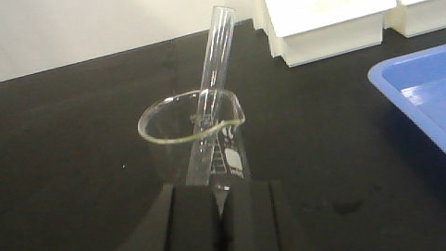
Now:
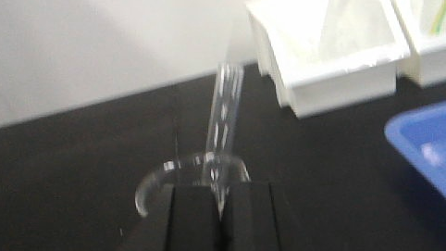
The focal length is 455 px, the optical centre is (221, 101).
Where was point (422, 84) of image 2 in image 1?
[407, 33]
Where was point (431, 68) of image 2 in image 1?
[416, 18]
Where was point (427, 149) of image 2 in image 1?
[407, 91]
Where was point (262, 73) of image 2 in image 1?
[256, 27]
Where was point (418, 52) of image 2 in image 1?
[404, 4]
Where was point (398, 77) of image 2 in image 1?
[385, 27]
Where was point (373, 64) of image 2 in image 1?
[361, 16]
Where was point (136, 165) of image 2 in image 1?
[135, 111]
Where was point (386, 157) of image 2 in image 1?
[369, 99]
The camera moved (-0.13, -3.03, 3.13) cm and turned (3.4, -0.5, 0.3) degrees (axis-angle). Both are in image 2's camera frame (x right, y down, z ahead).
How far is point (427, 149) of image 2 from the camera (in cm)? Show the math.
Same point in image 1: (407, 91)
Lens distortion: small
With the camera's turn undone = (407, 91) rotated by (-3.4, 0.5, -0.3) degrees = (412, 117)
Shift in y = 117 − 149 = -32 px
Pixels from centre = 117 − 101 = 16 px
Depth = (focal length × move down − pixels from centre × move ahead) / shift = (455 × (-3.03) − 16 × 3.13) / (-32) = (-1378.65 − 50.08) / (-32) = -1428.73 / (-32) = 44.6 cm
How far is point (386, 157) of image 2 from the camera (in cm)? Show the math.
Same point in image 1: (369, 99)
Lens distortion: small
With the camera's turn undone = (369, 99) rotated by (-3.4, 0.5, -0.3) degrees = (374, 125)
Shift in y = 125 − 157 = -32 px
Pixels from centre = 125 − 101 = 24 px
Depth = (focal length × move down − pixels from centre × move ahead) / shift = (455 × (-3.03) − 24 × 3.13) / (-32) = (-1378.65 − 75.12) / (-32) = -1453.77 / (-32) = 45.4 cm
